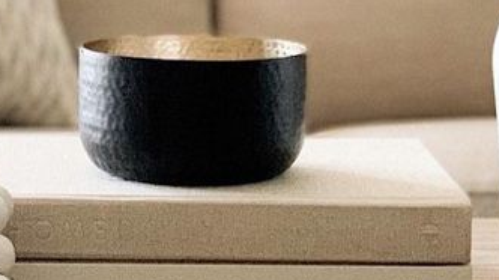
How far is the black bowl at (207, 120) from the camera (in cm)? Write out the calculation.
Endpoints: (77, 110), (306, 110)
Real size: about 12.9 cm
Size in pixels = 306 - 77 = 229 px
Focal length: about 1670 px
Distance = focal length * real size / size in pixels = 1670 * 12.9 / 229 = 94.1 cm
